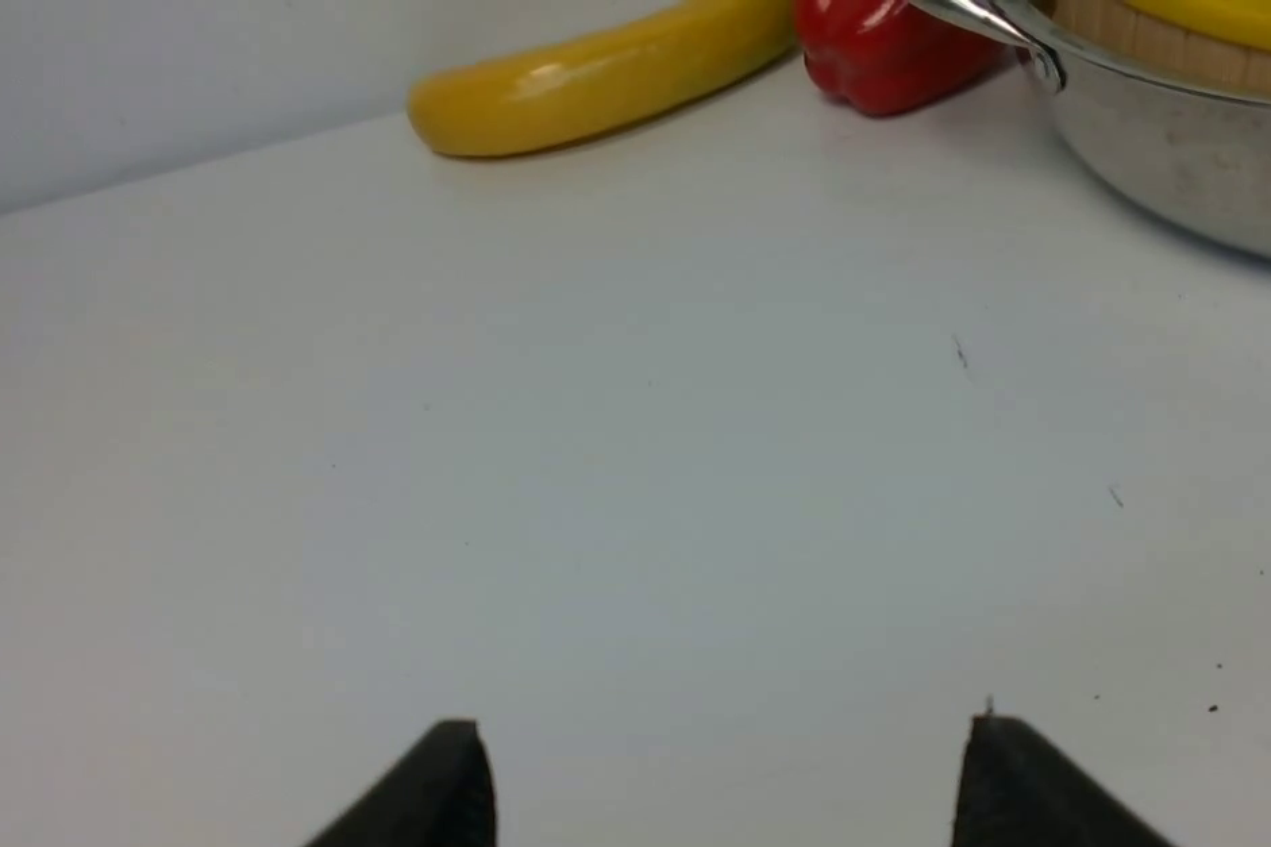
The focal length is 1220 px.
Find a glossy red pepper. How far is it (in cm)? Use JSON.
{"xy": [892, 58], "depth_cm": 43.9}
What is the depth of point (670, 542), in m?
0.329
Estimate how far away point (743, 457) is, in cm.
34.8
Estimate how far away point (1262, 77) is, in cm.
30.7
